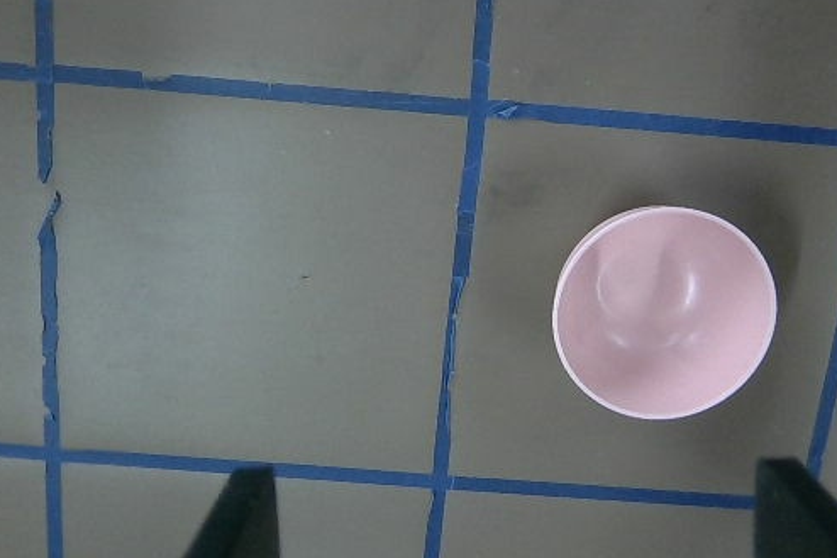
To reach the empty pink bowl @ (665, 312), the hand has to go right.
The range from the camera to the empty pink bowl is 18.4 inches.
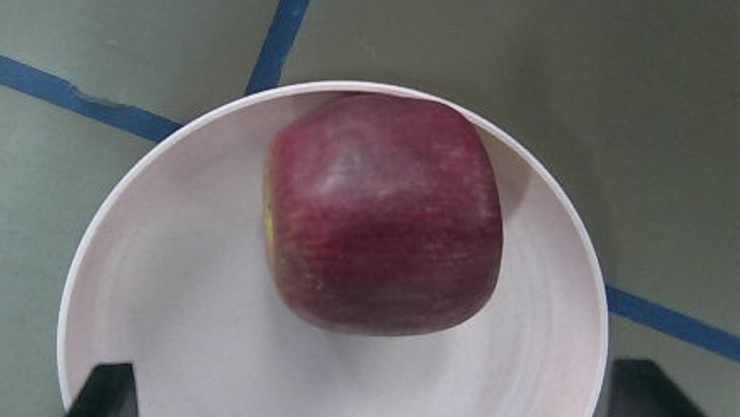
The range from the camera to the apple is 8.5 inches.
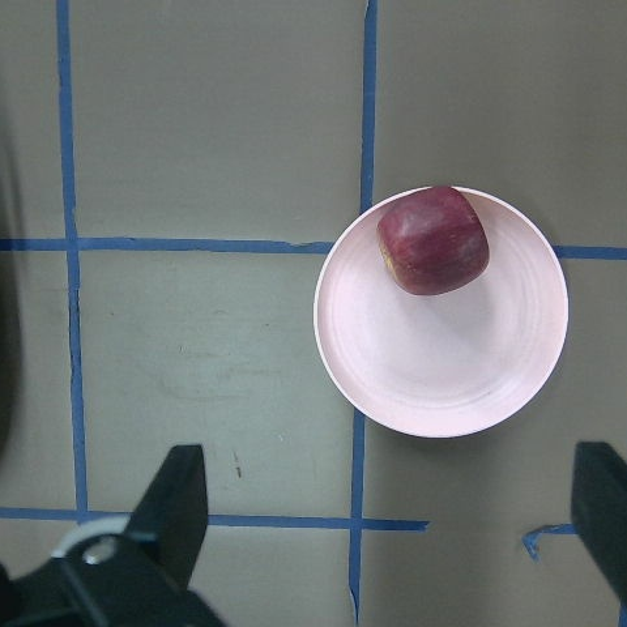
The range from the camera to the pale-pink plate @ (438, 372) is 19.8 inches.
